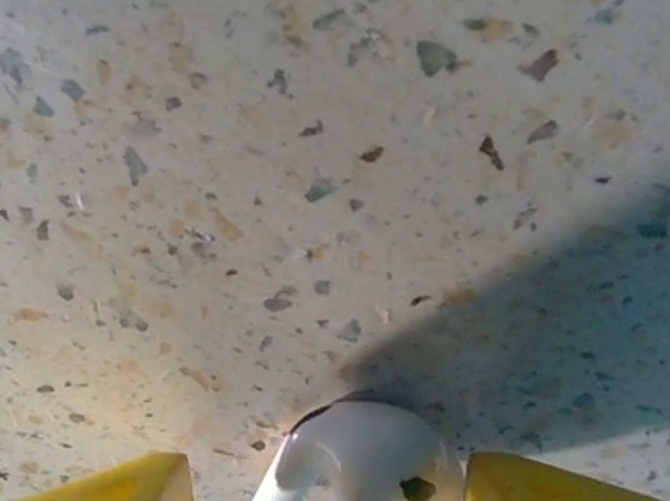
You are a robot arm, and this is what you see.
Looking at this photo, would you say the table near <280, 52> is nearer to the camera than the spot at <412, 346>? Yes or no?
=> Yes.
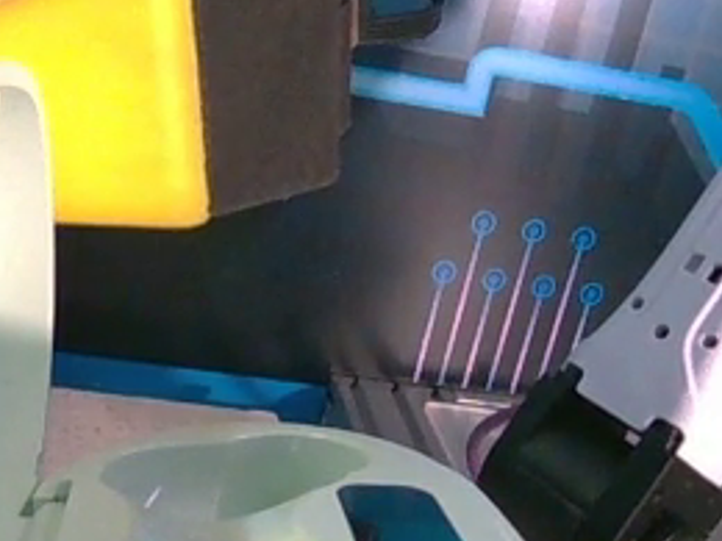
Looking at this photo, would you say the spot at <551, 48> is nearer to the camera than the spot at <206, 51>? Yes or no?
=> No.
